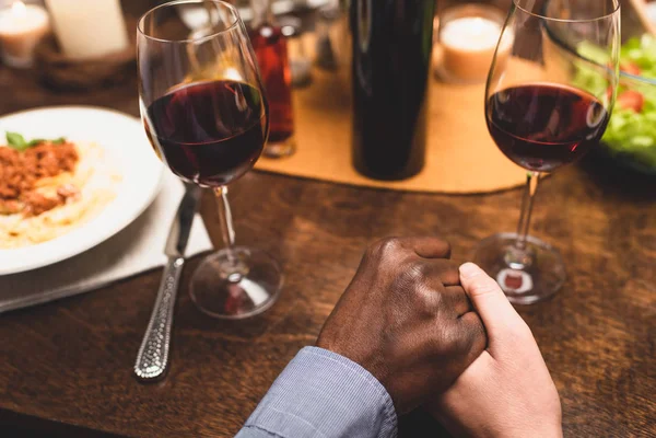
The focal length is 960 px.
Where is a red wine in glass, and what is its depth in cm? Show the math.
Position in the image: (209, 130)
Opposite edges: (148, 134), (266, 127)
Apparent size = sqrt((266 - 148)^2 + (134 - 127)^2) = 118 px
Actual size: about 7.6 cm
Distance from the camera = focal length * actual size / apparent size = 960 * 7.6 / 118 = 61.8 cm
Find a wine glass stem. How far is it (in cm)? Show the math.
Position in the image: (524, 225)
Opposite edges: (517, 267), (534, 172)
Apparent size = sqrt((534 - 517)^2 + (267 - 172)^2) = 97 px
Actual size: about 7.0 cm
Distance from the camera = focal length * actual size / apparent size = 960 * 7.0 / 97 = 69.3 cm
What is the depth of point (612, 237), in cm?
71.2
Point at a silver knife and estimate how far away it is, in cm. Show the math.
Position in the image: (167, 295)
Opposite edges: (148, 380), (191, 185)
Apparent size = sqrt((191 - 148)^2 + (380 - 185)^2) = 200 px
Actual size: about 13.7 cm
Distance from the camera = focal length * actual size / apparent size = 960 * 13.7 / 200 = 65.8 cm
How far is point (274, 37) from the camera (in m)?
0.786
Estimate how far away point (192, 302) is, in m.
0.682
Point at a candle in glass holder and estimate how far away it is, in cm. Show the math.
Position in the image: (470, 43)
Opposite edges: (454, 81), (485, 6)
Apparent size = sqrt((485 - 454)^2 + (81 - 6)^2) = 81 px
Actual size: about 7.8 cm
Distance from the camera = focal length * actual size / apparent size = 960 * 7.8 / 81 = 92.4 cm
